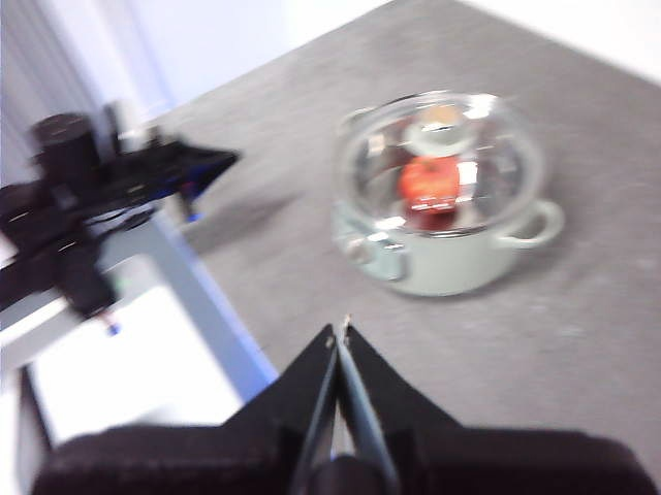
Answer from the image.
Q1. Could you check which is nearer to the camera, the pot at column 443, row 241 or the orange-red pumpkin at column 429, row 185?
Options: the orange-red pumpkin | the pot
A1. the pot

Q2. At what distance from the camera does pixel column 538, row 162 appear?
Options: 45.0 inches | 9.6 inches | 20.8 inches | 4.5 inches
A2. 20.8 inches

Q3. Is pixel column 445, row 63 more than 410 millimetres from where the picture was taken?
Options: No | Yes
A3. Yes

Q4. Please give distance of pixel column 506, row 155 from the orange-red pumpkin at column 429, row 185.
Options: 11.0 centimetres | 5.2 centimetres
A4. 11.0 centimetres

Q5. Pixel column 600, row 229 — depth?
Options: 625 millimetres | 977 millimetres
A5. 625 millimetres

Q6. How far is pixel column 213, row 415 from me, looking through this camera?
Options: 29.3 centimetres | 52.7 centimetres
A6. 52.7 centimetres

